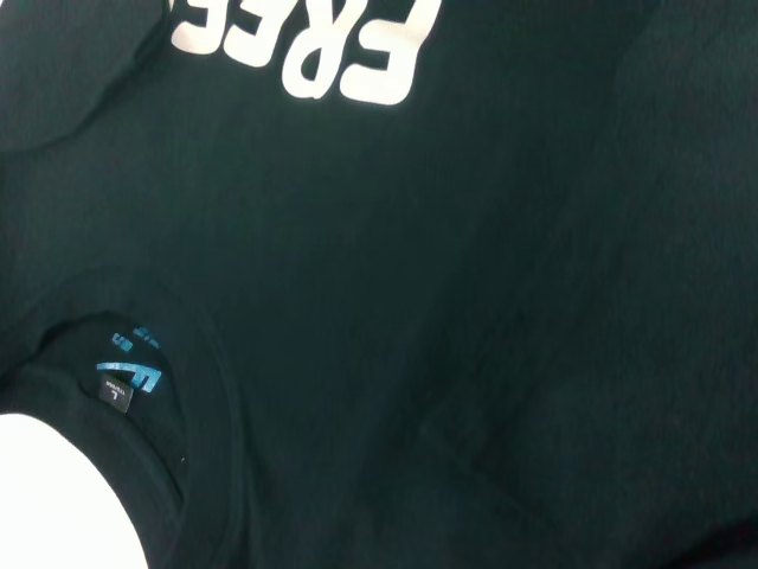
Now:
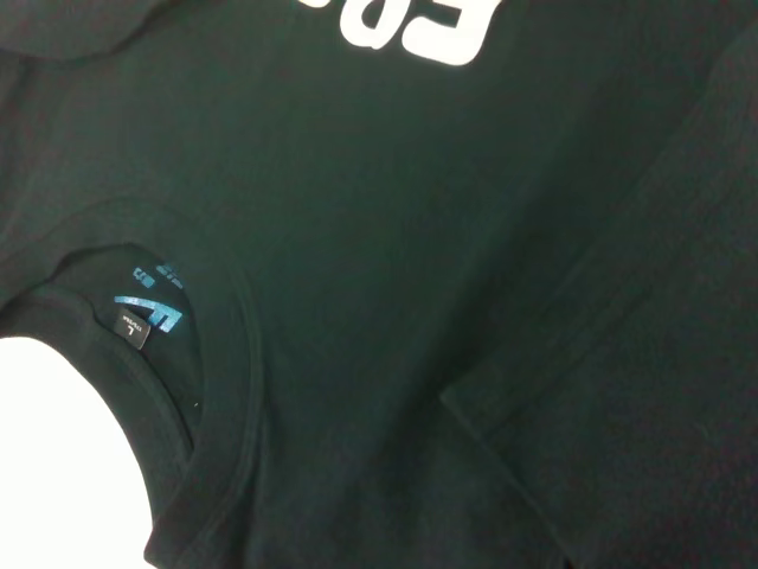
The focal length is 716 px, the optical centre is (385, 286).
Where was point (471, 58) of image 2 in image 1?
[405, 96]
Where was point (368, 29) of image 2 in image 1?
[308, 81]
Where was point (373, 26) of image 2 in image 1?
[312, 78]
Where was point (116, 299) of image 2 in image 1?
[98, 366]
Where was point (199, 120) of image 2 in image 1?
[161, 185]
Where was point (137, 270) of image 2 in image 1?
[116, 336]
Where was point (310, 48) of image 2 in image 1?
[257, 105]
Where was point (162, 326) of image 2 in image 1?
[144, 387]
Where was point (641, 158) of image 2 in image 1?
[569, 171]
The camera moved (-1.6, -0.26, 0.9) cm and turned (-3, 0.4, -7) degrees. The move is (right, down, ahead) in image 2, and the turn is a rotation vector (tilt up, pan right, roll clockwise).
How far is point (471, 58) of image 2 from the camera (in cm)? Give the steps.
In image 1: (405, 96)
Lens distortion: small
With the camera's turn undone = (405, 96) rotated by (3, -0.4, 7) degrees = (426, 59)
Disparity in x = 426 − 471 = -45 px
Pixels from centre = 426 − 385 = 41 px
Depth = (focal length × move right − pixels from centre × move ahead) ÷ disparity = (716 × (-1.6) − 41 × 0.9) ÷ (-45) = (-1145.6 − 36.9) ÷ (-45) = -1182.5 ÷ (-45) = 26.3 cm
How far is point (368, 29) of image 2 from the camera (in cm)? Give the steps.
In image 1: (308, 81)
Lens distortion: small
With the camera's turn undone = (308, 81) rotated by (3, -0.4, 7) degrees = (330, 31)
Disparity in x = 330 − 368 = -38 px
Pixels from centre = 330 − 385 = -55 px
Depth = (focal length × move right − pixels from centre × move ahead) ÷ disparity = (716 × (-1.6) − (-55) × 0.9) ÷ (-38) = (-1145.6 − (-49.5)) ÷ (-38) = -1096.1 ÷ (-38) = 28.8 cm
